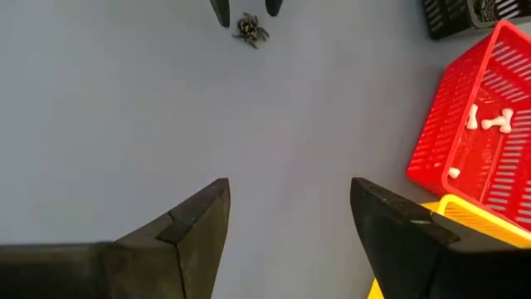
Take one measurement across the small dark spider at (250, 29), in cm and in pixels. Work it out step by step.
True size ~ 2.8 cm
Edge pixels: (237, 22), (267, 38)
Size in pixels = sqrt((267 - 237)**2 + (38 - 22)**2) = 34 px
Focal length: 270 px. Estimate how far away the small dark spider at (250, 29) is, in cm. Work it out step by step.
Distance = focal length * true size / size in pixels = 270 * 2.8 / 34 = 22.2 cm
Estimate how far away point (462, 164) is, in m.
0.260
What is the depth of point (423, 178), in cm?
21.9
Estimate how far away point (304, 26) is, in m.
0.246
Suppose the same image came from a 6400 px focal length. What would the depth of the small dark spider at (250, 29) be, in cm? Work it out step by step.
Distance = focal length * true size / size in pixels = 6400 * 2.8 / 34 = 527.1 cm
